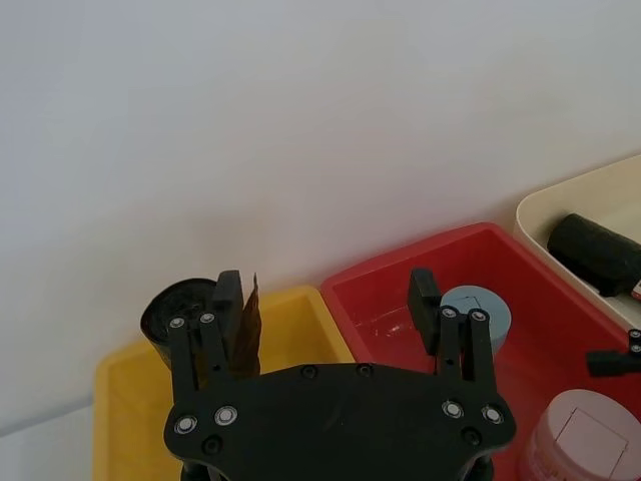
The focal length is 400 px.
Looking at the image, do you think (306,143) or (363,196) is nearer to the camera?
(306,143)

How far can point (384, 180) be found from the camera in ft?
1.116

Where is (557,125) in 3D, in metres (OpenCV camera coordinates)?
(0.238, -0.117, 0.392)

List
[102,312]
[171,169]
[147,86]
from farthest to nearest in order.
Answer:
[102,312]
[171,169]
[147,86]

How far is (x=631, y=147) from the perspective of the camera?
465 mm

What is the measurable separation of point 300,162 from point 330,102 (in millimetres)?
48

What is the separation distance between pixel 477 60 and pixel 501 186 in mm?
149

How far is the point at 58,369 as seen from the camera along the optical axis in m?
0.308

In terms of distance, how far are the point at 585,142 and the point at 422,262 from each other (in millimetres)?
234

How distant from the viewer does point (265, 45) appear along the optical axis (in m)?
0.238

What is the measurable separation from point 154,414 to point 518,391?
30.5 cm

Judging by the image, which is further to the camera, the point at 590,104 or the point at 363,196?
the point at 590,104

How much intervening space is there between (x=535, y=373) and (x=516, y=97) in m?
0.244

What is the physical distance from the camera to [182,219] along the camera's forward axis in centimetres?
28.0

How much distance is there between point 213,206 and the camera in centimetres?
28.6

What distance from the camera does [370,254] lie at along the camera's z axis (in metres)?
0.384

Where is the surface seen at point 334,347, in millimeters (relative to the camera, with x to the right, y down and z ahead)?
(11, 80, 300)

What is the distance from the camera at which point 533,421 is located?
0.312 meters

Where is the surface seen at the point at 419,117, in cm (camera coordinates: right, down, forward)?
(8.0, -10.0, 31.7)

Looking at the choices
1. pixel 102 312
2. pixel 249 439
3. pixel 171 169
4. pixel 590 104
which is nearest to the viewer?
pixel 249 439

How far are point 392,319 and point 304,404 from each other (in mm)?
308

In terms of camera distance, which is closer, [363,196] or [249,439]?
[249,439]

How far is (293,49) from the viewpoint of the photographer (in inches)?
9.69
